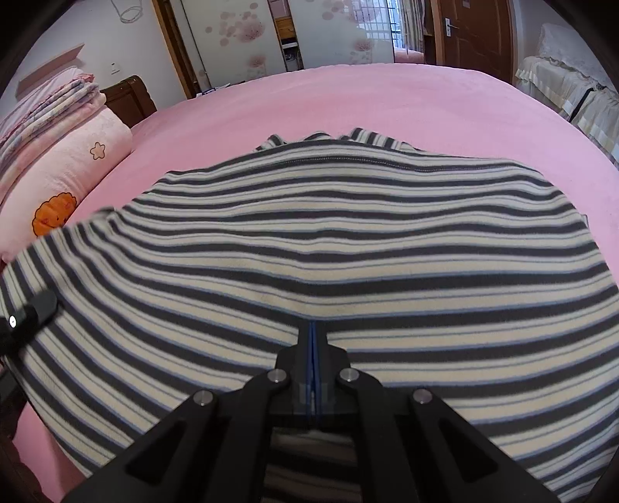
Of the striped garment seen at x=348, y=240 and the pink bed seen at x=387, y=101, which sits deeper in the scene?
The more distant is the pink bed.
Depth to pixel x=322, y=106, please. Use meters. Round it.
That's 0.35 meters.
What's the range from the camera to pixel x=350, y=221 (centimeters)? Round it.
Looks like 15 centimeters.
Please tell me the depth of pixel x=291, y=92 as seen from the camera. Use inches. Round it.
Its depth is about 19 inches.
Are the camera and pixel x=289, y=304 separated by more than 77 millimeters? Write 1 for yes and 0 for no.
1
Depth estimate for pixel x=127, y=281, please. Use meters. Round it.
0.15 meters or so.
